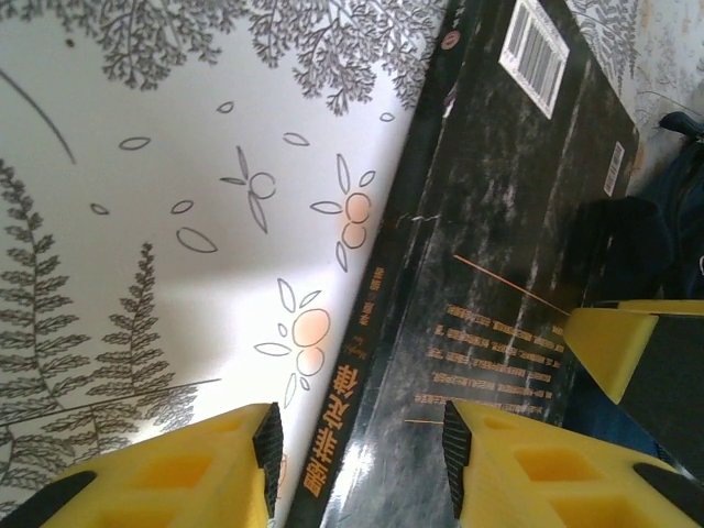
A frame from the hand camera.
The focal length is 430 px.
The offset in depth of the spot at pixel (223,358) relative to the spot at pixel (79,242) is 23 mm.
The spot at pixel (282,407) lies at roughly 119 mm from the camera.
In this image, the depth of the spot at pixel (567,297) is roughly 193 mm.
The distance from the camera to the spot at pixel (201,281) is 99 mm.
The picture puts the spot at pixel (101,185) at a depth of 83 mm.
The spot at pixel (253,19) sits 97 mm from the camera.
